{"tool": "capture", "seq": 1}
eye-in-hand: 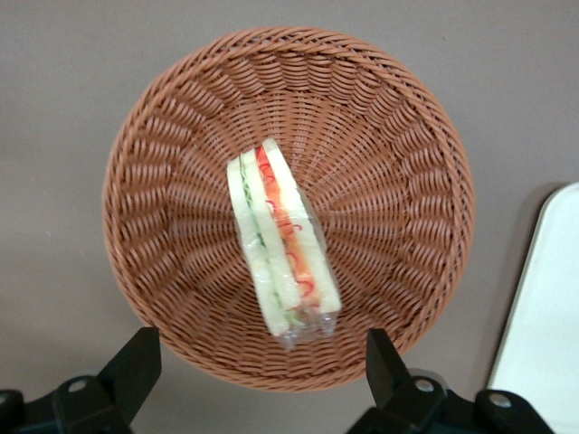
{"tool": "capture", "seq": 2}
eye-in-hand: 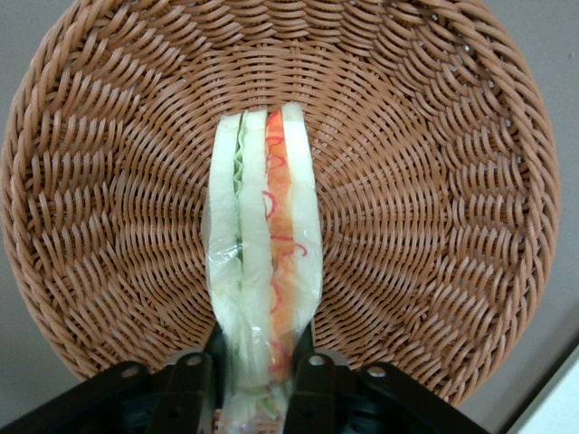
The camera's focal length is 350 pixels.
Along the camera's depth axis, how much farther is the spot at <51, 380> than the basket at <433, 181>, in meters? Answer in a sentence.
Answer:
The spot at <51, 380> is 0.053 metres farther back.
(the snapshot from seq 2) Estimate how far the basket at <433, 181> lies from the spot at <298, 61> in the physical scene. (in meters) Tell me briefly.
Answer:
Somewhere around 0.109 metres.
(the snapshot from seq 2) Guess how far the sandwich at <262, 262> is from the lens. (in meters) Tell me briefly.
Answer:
0.137 metres, roughly.
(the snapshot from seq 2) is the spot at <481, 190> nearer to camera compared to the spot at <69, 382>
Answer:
Yes.
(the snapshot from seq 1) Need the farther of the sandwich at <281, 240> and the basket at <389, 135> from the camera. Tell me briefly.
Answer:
The basket, by depth.
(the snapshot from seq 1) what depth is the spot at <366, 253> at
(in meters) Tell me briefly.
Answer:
Around 0.321 metres.
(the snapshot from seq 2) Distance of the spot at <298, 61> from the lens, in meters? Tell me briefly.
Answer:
About 0.204 metres from the camera.
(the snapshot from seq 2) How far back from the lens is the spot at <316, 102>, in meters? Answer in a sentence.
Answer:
The camera is 0.209 metres from the spot at <316, 102>.
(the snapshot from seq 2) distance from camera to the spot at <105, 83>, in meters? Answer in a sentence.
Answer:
It's 0.191 metres away.
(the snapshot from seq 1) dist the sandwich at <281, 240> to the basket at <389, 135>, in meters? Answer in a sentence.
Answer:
I get 0.143 metres.
